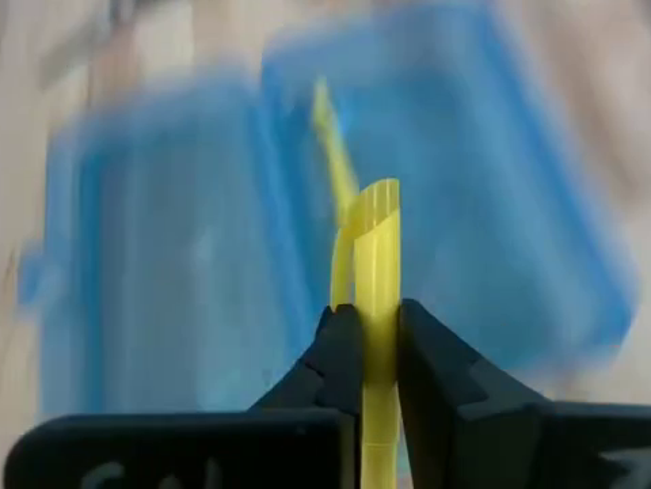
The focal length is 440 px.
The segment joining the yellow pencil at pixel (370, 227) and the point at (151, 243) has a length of 8 in.
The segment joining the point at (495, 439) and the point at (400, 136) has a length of 10 in.
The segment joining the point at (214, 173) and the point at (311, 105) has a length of 3 in.
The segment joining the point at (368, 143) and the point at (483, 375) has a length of 9 in.
